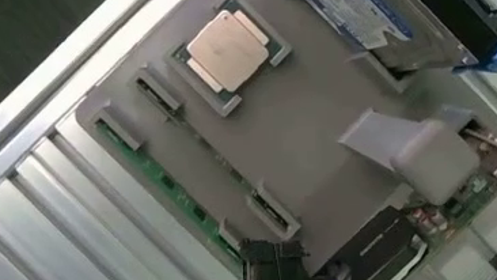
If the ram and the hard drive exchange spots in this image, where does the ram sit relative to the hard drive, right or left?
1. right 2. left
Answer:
1
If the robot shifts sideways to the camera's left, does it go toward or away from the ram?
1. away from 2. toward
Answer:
2
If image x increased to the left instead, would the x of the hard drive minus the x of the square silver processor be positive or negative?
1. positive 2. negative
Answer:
2
